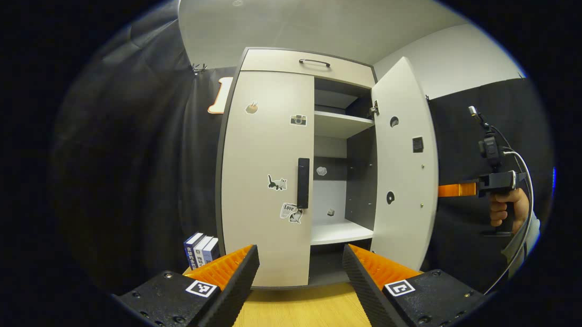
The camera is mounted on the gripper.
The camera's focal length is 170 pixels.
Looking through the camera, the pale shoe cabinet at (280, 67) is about 507 millimeters away.
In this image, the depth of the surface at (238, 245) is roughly 408 millimeters.
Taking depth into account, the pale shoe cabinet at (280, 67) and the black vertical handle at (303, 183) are 455 millimeters apart.
